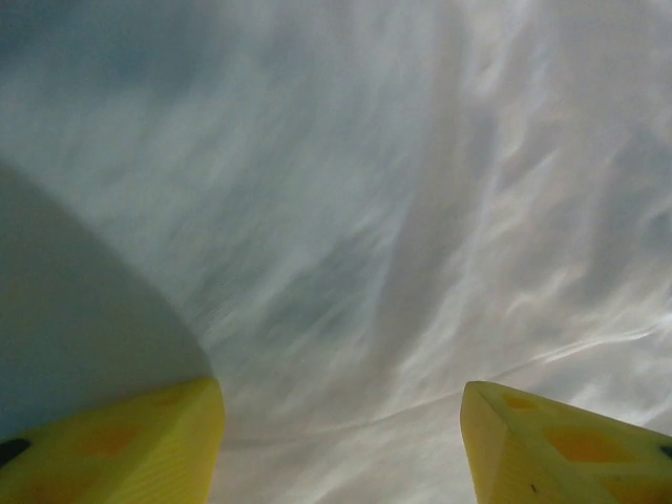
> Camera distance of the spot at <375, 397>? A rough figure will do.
Approximately 5 inches
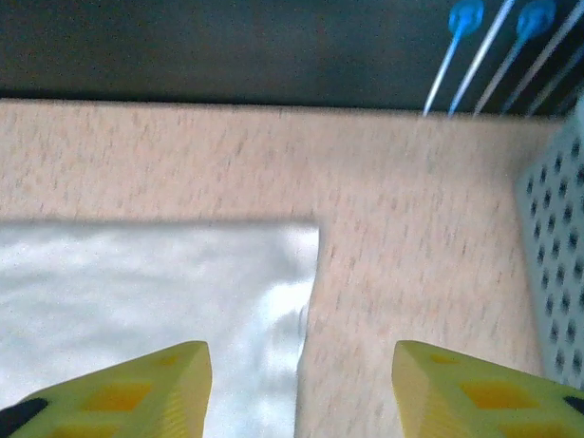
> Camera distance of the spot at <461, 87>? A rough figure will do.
Approximately 10 inches
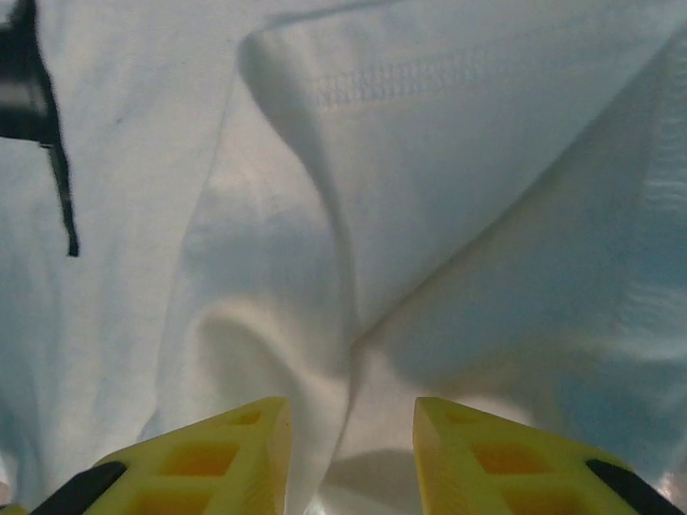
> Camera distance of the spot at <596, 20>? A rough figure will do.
Approximately 3 inches
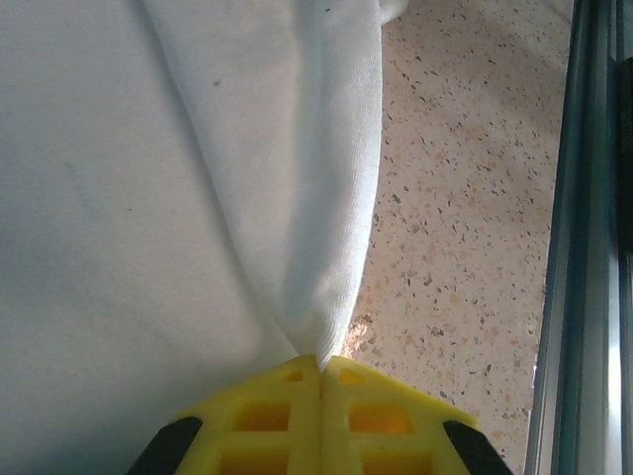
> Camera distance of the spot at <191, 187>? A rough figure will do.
Approximately 4 inches
